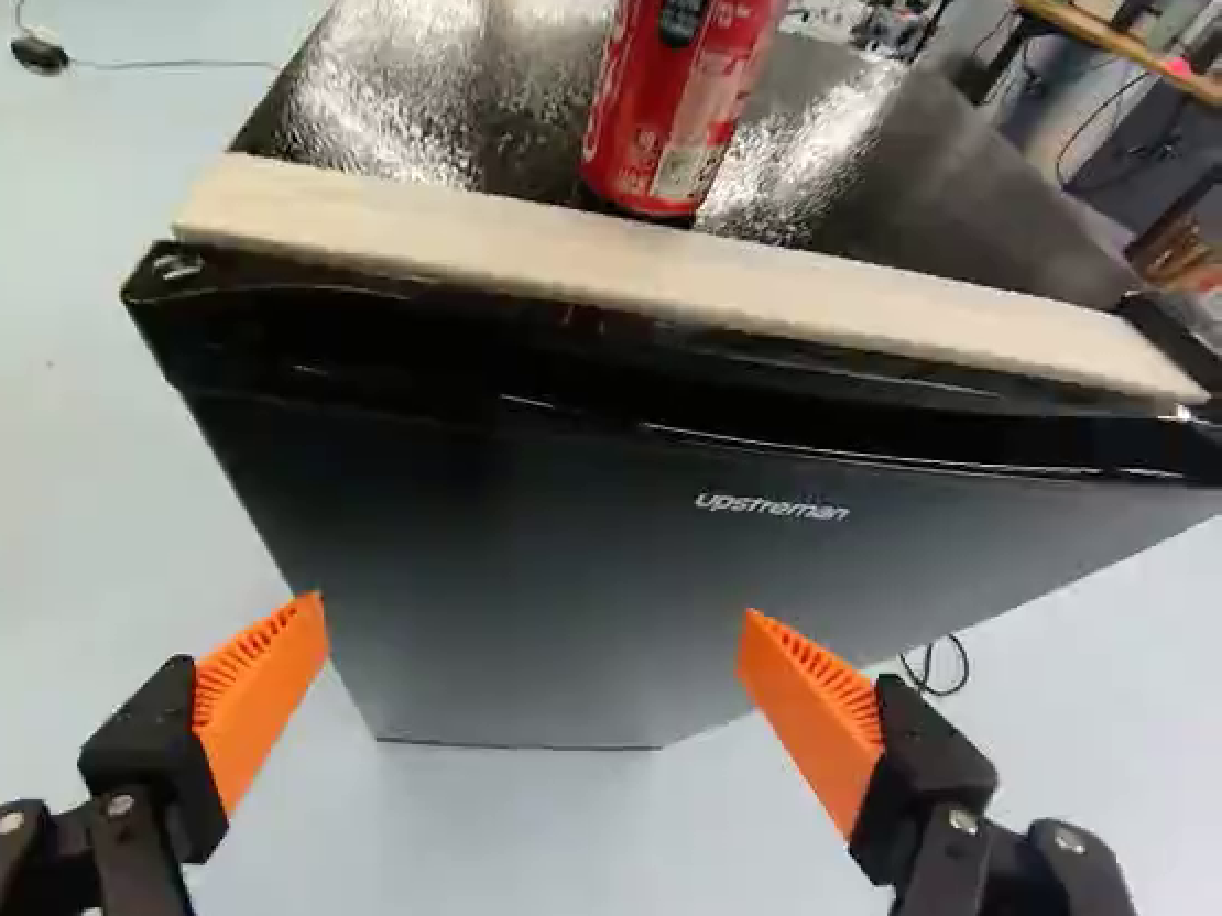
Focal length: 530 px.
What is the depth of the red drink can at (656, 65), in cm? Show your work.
Real size ~ 5.4 cm
Endpoints: (606, 52), (748, 89)
Size in the image = sqrt((748 - 606)**2 + (89 - 52)**2) = 147 px
Depth = focal length * real size / size in the image = 530 * 5.4 / 147 = 19.5 cm
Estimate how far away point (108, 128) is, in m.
1.521
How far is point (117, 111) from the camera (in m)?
1.586
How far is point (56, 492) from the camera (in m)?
0.892
